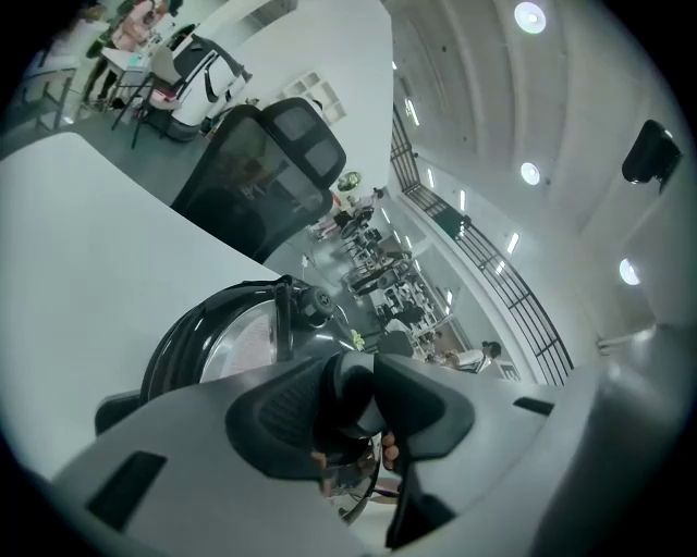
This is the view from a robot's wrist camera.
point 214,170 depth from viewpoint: 0.4 m
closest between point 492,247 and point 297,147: Point 297,147
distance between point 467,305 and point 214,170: 5.4 m
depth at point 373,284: 3.7 m
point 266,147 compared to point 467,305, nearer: Point 266,147
